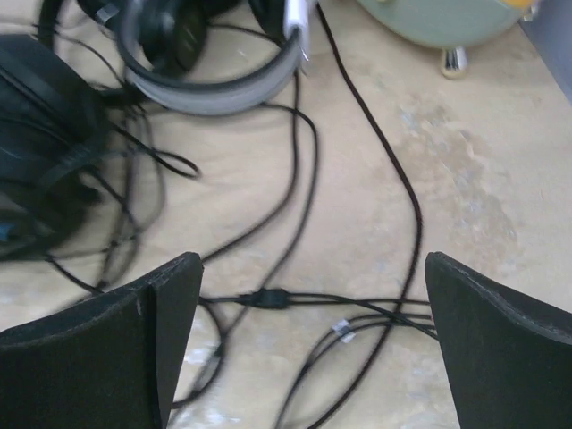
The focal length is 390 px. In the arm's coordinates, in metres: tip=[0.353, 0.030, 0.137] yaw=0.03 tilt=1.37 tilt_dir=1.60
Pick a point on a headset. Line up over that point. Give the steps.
Headset: pixel (12, 198)
Spot straight below the gripper: (317, 329)
Error right in the image ≈ -0.177 m
Error up in the image ≈ 0.060 m
Image right, in the arm's axes = (cos(yaw), sin(yaw)) = (cos(0.03), sin(0.03)) = (1.000, 0.030)
Image up, in the arm's axes = (-sin(yaw), cos(yaw)) = (-0.030, 1.000)
Move = error right × image right + error up × image up = -0.177 × (1.000, 0.030) + 0.060 × (-0.030, 1.000) = (-0.179, 0.055) m
Goal = tip + move = (0.353, 0.030) + (-0.179, 0.055) = (0.174, 0.085) m
Distance to move = √((-0.179)² + 0.055²) = 0.187 m
Lined up before the move (within 0.02 m)? 0.187 ≥ 0.02, so no
